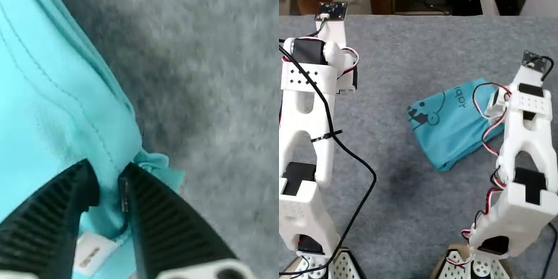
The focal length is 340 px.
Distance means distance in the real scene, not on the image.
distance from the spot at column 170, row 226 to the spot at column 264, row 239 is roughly 87mm
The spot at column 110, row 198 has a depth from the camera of 126mm.
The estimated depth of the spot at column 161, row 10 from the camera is 143mm.
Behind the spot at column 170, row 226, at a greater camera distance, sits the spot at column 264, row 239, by 67mm.
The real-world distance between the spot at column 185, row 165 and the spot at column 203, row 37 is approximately 58mm.
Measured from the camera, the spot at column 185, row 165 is 159mm away.
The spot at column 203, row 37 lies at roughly 144mm from the camera.
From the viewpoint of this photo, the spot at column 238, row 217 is 163mm away.
